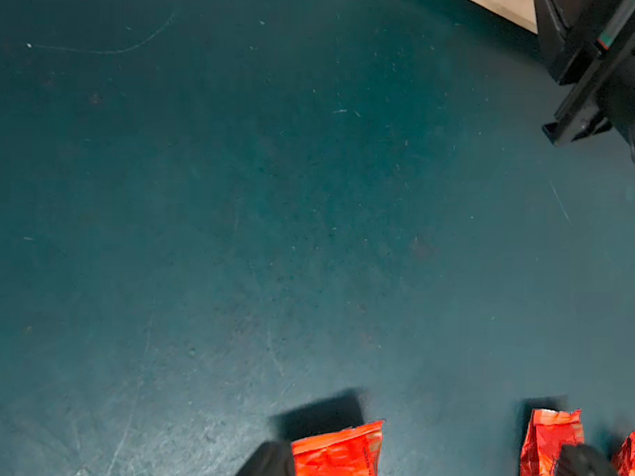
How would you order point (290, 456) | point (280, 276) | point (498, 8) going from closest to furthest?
point (290, 456)
point (280, 276)
point (498, 8)

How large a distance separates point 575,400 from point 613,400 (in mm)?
54

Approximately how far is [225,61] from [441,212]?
0.15 m

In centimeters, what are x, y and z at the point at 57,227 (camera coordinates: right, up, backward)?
(-10.4, 0.5, -22.7)

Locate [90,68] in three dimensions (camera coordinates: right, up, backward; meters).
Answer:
(-0.095, 0.071, -0.230)

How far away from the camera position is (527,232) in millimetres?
334

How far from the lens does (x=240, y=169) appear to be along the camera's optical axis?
25.4 cm

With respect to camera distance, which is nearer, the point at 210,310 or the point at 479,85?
the point at 210,310

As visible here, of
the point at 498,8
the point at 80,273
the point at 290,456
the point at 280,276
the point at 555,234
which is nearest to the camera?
the point at 290,456

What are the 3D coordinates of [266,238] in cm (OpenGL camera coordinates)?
(-2.4, 0.1, -25.9)

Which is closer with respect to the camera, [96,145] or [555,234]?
[96,145]

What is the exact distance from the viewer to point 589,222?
0.36m

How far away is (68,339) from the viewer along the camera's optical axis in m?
0.23

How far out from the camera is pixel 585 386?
1.182ft

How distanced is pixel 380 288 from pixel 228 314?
0.284 ft

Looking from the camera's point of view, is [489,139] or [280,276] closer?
[280,276]

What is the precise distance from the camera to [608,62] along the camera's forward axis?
163 millimetres

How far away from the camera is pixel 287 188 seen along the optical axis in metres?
0.26

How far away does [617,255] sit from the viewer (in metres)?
0.38

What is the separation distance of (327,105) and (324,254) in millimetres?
80

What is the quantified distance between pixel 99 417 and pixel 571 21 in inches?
10.42

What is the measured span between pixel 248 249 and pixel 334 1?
0.467 ft

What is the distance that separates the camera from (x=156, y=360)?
9.48 inches
